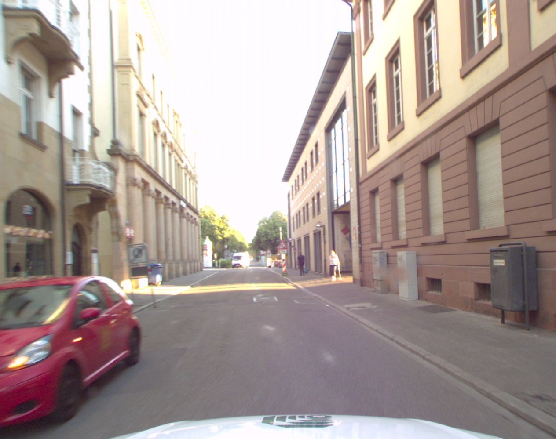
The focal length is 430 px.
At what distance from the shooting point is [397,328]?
27.4 feet

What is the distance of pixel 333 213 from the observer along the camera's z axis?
27692mm

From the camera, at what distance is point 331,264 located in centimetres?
2421

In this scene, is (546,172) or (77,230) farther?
(77,230)

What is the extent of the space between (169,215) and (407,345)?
29.5m

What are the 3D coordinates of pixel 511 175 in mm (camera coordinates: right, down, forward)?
(4506, -808, 8163)

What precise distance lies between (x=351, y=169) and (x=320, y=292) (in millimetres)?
6670

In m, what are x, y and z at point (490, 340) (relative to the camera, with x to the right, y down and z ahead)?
(3.39, 1.92, 6.56)

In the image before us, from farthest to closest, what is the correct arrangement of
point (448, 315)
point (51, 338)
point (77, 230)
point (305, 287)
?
point (305, 287)
point (77, 230)
point (448, 315)
point (51, 338)

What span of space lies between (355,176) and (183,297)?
9.64m

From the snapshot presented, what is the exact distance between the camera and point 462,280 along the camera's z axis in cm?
998

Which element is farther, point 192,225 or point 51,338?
point 192,225

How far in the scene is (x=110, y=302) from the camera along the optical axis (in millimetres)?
6000

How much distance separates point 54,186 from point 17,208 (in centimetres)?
178

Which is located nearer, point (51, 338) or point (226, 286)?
point (51, 338)

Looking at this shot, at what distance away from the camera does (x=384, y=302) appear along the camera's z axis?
40.8 feet

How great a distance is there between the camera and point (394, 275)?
14852mm

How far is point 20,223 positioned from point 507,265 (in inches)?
583

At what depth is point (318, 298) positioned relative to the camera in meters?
15.8

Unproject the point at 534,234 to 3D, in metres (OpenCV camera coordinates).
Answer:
(4.59, 0.28, 7.48)

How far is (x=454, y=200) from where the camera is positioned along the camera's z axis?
10.5 meters

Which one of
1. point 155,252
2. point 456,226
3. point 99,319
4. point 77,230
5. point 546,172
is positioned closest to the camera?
point 99,319

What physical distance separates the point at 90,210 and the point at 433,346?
1451 centimetres
